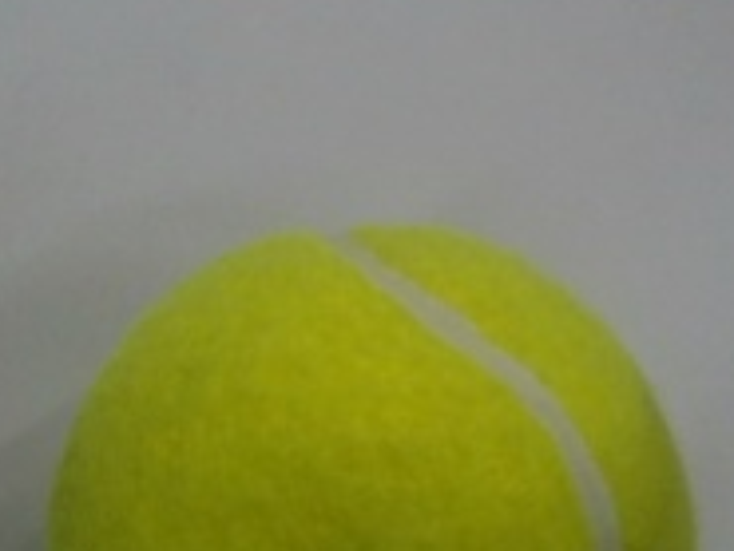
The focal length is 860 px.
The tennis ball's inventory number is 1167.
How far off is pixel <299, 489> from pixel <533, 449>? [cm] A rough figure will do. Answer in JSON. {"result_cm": 2}
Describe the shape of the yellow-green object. The yellow-green object is round, like a sphere.
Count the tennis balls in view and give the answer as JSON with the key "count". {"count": 1}
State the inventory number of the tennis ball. The tennis ball's inventory number is 1167.
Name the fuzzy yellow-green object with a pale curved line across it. It is a tennis ball.
